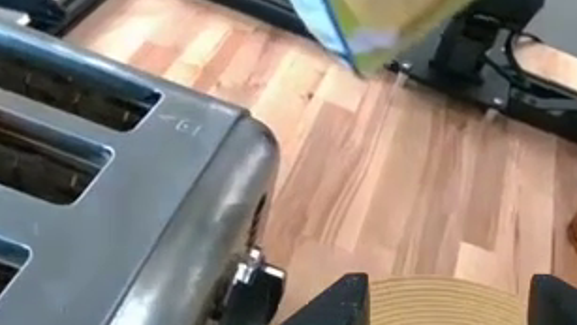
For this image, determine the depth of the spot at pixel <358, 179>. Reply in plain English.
Depth: 55.5 cm.

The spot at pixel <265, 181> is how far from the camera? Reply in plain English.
It's roughly 31.6 cm from the lens.

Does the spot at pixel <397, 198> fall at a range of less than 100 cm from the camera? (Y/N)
Y

